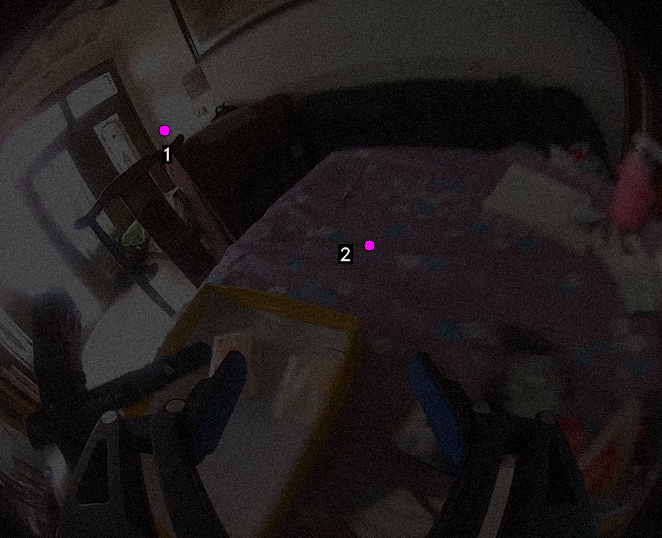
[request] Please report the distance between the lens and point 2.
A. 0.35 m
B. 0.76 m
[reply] A. 0.35 m
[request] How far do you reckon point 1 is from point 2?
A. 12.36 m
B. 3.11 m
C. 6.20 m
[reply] B. 3.11 m
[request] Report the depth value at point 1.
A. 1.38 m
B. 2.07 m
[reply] B. 2.07 m
